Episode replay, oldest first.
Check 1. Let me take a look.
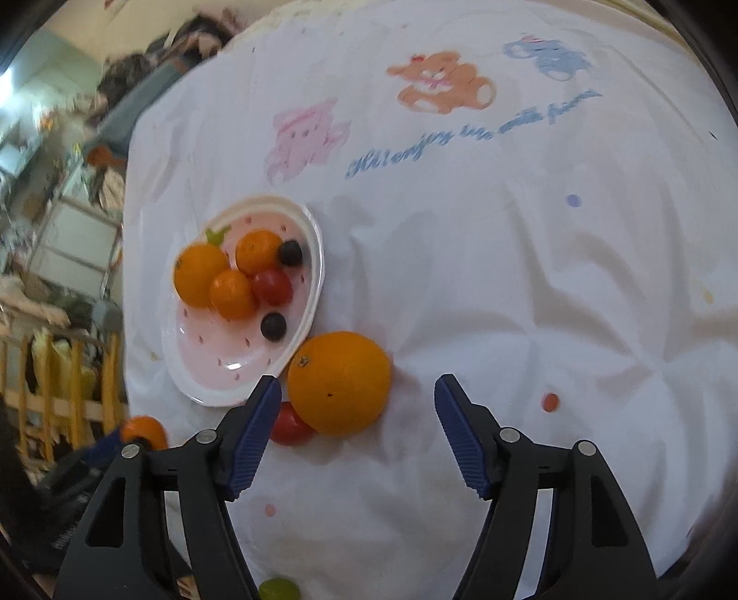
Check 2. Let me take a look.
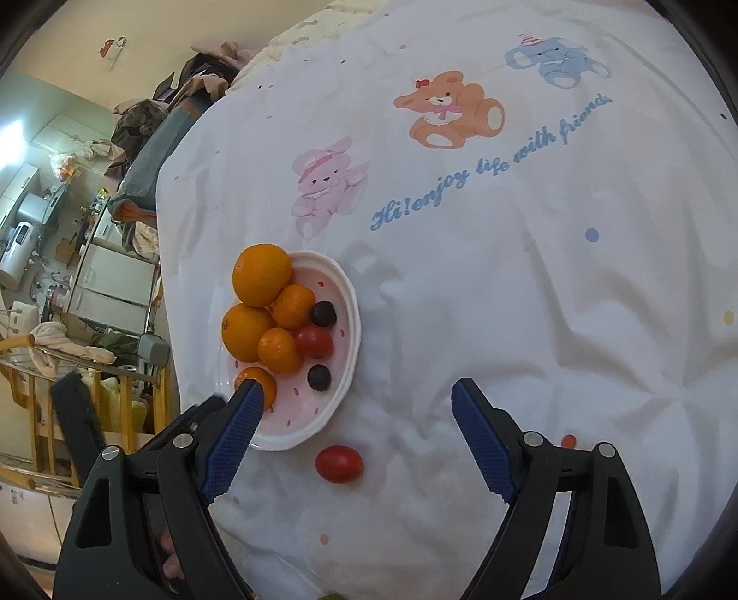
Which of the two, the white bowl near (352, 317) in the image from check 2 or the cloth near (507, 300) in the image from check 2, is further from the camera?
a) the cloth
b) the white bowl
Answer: b) the white bowl
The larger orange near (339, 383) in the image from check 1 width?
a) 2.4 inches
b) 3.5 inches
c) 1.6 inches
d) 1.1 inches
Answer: a) 2.4 inches
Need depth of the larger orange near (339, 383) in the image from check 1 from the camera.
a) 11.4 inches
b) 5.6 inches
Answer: b) 5.6 inches
